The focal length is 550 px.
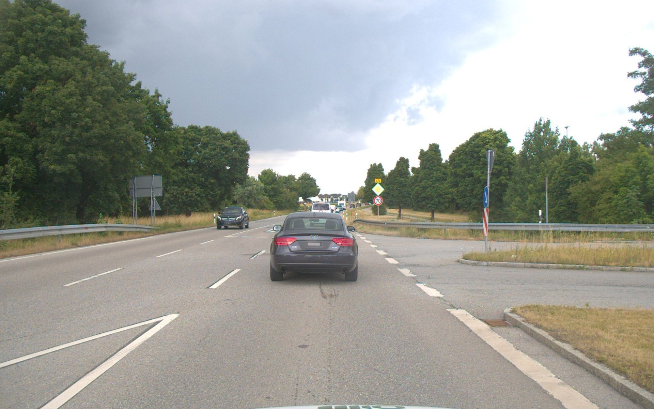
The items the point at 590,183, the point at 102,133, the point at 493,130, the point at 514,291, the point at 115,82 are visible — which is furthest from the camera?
the point at 493,130

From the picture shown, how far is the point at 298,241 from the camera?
34.4ft

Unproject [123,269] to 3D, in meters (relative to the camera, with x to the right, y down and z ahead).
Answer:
(-5.03, 1.57, 13.27)

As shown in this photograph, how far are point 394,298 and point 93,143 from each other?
2120cm

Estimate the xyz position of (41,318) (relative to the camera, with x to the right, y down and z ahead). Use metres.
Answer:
(-4.00, 1.53, 7.58)

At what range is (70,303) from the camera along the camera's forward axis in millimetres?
8685

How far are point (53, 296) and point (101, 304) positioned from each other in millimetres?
1299

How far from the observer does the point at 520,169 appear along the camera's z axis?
47174mm

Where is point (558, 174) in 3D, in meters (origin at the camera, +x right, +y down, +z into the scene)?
(15.97, -1.80, 38.86)

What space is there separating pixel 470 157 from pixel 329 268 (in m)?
48.1

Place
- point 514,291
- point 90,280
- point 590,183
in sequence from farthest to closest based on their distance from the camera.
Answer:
point 590,183 → point 90,280 → point 514,291

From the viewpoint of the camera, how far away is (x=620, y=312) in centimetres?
766

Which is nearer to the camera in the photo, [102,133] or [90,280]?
[90,280]

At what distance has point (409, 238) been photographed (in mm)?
27574

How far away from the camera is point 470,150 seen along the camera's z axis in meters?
55.9

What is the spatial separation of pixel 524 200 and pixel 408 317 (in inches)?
1709

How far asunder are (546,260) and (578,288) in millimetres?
4290

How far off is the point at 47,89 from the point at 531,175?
36.8 m

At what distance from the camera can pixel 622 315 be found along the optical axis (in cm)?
748

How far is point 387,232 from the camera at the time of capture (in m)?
31.0

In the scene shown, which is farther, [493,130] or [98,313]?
[493,130]

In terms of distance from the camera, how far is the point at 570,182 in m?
37.8
